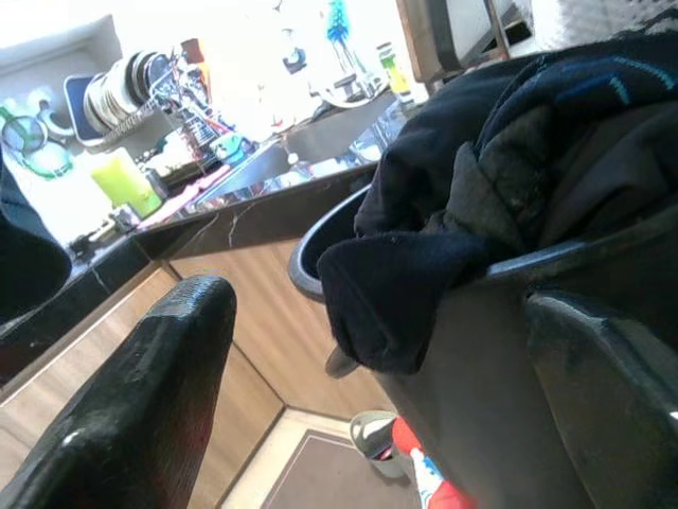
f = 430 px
depth at pixel (417, 138):
25.5 cm.
estimated depth of pixel (511, 199):
18.3 cm.
estimated 3D distance, pixel (190, 294) to pixel (334, 228):
30.1 cm.
measured distance pixel (511, 199) to pixel (507, 139):
2.7 cm.
